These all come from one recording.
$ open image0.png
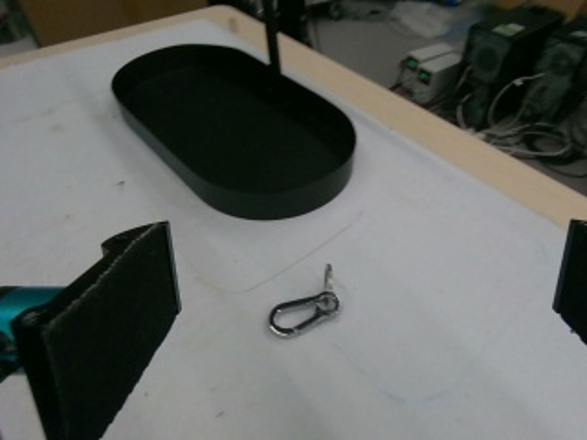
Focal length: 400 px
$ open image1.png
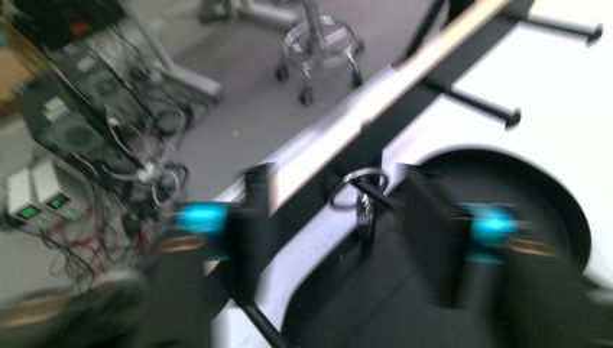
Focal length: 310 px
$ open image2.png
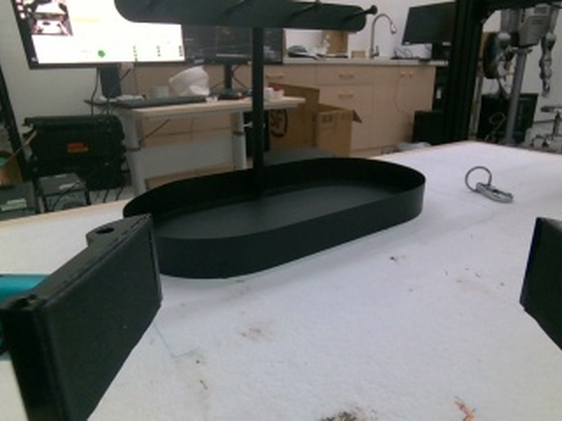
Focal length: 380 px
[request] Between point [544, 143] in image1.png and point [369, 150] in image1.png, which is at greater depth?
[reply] point [544, 143] in image1.png
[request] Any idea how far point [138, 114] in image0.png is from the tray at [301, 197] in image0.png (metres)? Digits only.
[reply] 0.230
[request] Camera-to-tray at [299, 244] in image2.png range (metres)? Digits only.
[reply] 0.279
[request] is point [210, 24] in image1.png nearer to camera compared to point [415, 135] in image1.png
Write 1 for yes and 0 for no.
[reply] 0
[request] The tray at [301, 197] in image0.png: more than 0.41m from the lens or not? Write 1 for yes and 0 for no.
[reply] 0
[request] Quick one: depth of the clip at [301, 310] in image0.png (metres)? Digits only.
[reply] 0.261
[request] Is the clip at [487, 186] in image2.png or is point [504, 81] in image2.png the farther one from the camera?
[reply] point [504, 81] in image2.png
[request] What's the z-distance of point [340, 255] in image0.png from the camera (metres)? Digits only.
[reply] 0.291
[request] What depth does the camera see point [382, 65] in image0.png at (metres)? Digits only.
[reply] 1.924
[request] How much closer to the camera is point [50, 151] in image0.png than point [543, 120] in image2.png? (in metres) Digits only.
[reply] 3.691
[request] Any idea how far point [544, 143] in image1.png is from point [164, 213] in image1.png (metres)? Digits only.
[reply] 1.161
